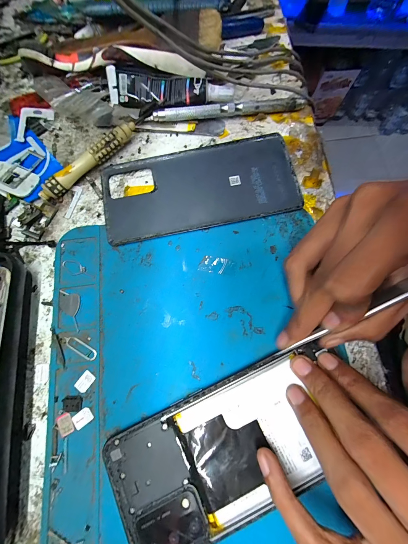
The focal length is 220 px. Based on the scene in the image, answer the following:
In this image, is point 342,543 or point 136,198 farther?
point 136,198

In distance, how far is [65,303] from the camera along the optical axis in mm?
159

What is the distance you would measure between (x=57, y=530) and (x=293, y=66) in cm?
38.6

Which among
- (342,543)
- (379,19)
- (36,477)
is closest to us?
(342,543)

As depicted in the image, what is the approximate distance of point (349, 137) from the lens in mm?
1212

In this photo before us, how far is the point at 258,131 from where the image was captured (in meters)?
0.192

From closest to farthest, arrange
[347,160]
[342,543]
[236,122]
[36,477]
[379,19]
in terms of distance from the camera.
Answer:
1. [342,543]
2. [36,477]
3. [236,122]
4. [379,19]
5. [347,160]

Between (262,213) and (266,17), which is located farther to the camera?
(266,17)

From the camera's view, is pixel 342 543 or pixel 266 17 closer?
pixel 342 543

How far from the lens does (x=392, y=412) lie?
10.1 cm

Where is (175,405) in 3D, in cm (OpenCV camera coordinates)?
(-1.8, 8.4, 13.7)

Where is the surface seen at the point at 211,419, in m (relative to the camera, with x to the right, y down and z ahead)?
(0.004, 0.090, 0.133)

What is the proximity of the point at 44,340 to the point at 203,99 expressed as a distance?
0.230 metres

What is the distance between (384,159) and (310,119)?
1568 millimetres

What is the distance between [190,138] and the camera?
0.629ft

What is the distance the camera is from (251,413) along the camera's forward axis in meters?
0.134

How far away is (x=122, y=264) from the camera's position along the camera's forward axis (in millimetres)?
165

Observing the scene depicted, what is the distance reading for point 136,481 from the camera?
127 mm

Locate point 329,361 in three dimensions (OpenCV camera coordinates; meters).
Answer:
(0.077, 0.055, 0.134)

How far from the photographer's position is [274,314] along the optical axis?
154mm

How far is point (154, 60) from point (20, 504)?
0.333 metres

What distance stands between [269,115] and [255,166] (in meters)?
0.057

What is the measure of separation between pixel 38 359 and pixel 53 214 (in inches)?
4.35
